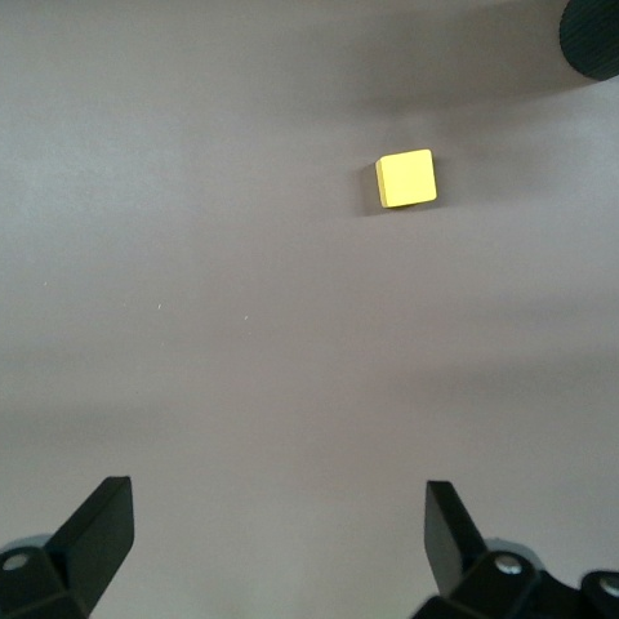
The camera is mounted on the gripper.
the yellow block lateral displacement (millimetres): right: 103
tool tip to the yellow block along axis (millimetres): 346
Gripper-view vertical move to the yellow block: up
